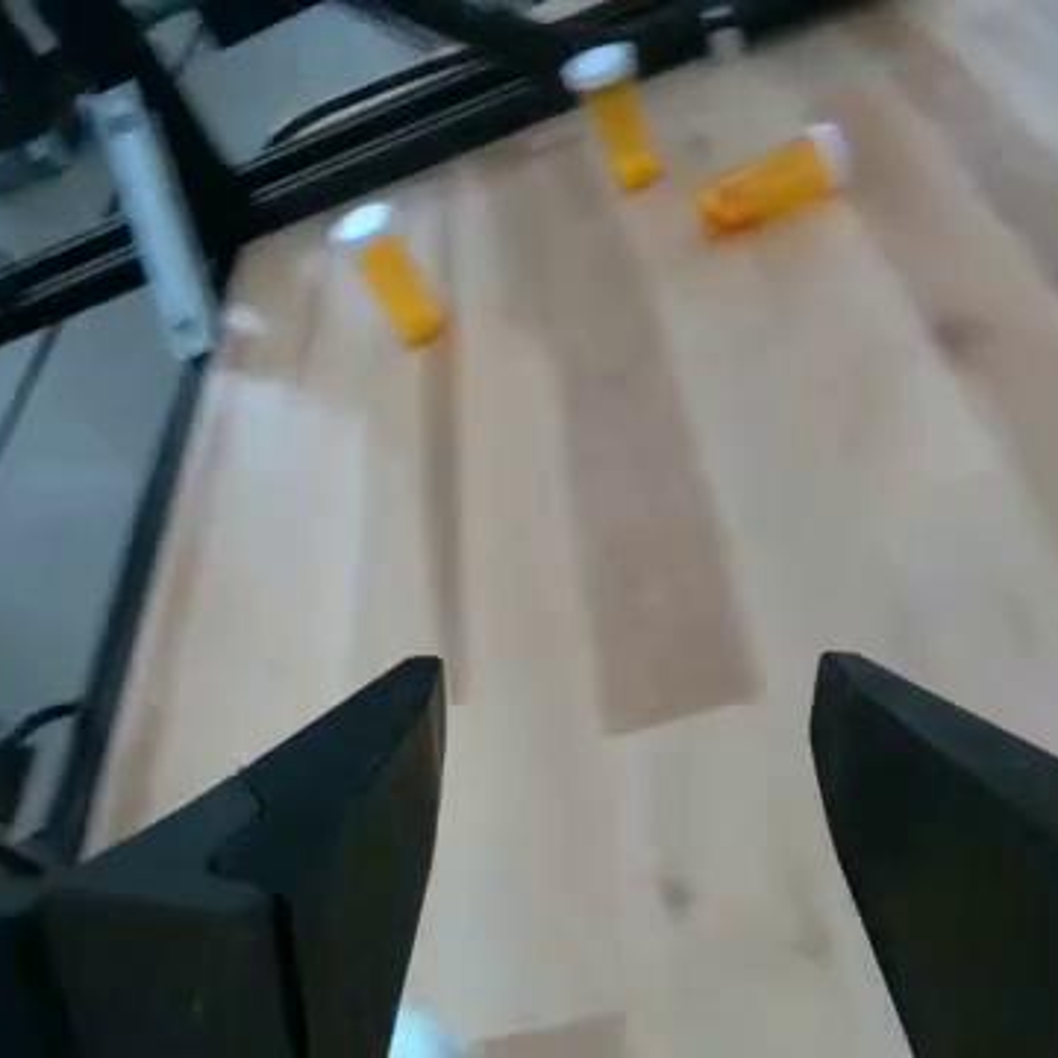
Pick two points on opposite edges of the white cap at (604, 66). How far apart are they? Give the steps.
Real size ≈ 3.4 cm
Endpoints: (562, 80), (635, 56)
Size in the image = √((635 - 562)² + (80 - 56)²) = 77 px
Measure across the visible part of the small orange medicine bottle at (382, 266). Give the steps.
Real size ≈ 6.6 cm
Endpoints: (353, 210), (423, 342)
Size in the image = √((423 - 353)² + (342 - 210)²) = 149 px
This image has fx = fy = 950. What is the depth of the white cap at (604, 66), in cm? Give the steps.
Distance from the camera = focal length × real size / size in the image = 950 × 3.4 / 77 = 41.9 cm
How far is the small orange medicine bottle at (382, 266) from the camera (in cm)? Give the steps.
Distance from the camera = focal length × real size / size in the image = 950 × 6.6 / 149 = 42.1 cm
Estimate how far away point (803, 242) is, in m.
0.39
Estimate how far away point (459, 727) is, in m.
0.30
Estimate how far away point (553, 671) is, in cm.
29.9
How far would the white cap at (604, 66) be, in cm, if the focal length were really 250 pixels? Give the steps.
Distance from the camera = focal length × real size / size in the image = 250 × 3.4 / 77 = 11.0 cm
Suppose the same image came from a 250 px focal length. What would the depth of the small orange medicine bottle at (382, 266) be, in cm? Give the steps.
Distance from the camera = focal length × real size / size in the image = 250 × 6.6 / 149 = 11.1 cm
